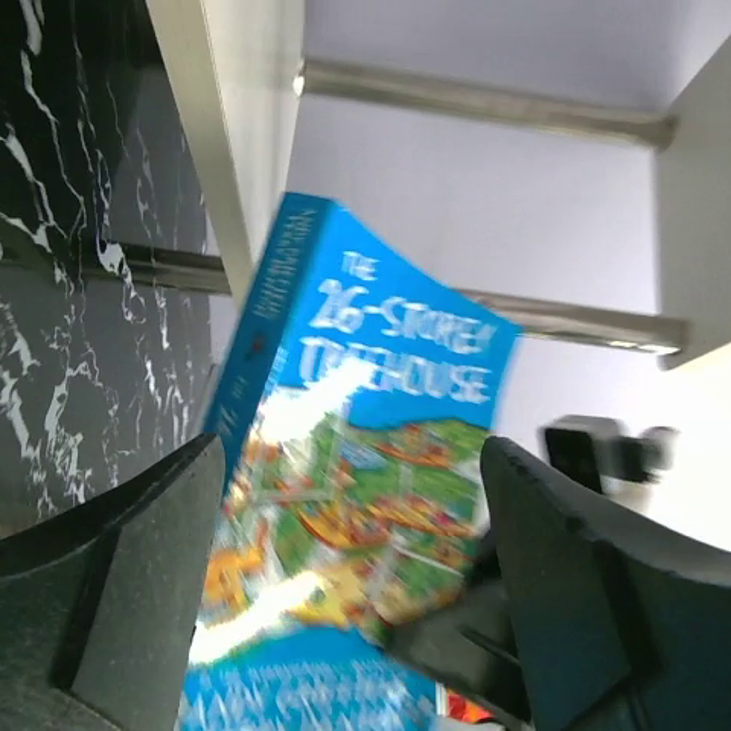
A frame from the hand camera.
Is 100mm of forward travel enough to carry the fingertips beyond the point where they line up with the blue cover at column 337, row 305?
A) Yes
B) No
A
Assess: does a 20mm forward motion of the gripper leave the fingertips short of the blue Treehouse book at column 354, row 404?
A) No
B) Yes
B
